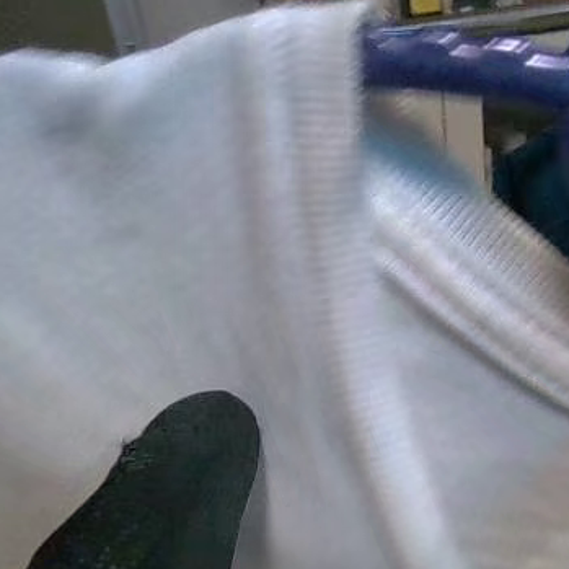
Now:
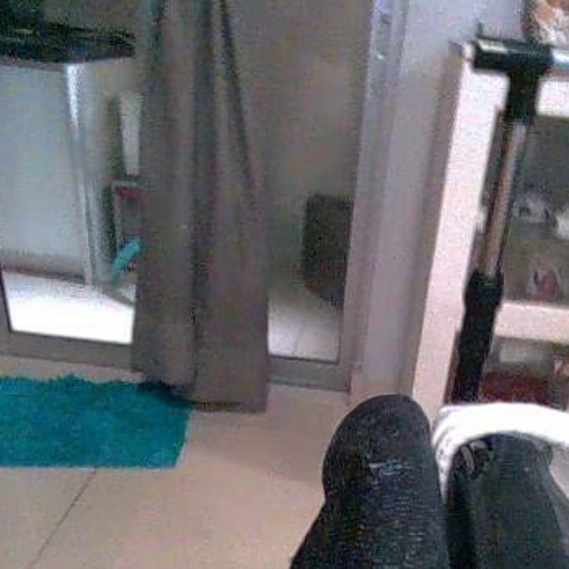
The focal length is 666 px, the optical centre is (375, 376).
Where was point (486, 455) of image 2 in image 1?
on the gripper
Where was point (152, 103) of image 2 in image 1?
out of view
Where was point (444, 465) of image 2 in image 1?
moved
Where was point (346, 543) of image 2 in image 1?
on the gripper
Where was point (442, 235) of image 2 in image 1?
hidden
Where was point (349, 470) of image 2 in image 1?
on the gripper
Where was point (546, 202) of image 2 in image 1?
hidden
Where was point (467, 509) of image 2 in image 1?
on the gripper
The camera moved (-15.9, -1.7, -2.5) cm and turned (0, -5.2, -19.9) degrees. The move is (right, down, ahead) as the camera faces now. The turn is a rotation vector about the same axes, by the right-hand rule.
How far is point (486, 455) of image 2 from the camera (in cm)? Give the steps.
In image 1: it moves with the camera, so can't triangulate
Depth by eye ≈ 8.2 cm
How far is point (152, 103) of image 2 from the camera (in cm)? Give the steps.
In image 1: out of view, so can't triangulate
Depth by eye ≈ 115.4 cm
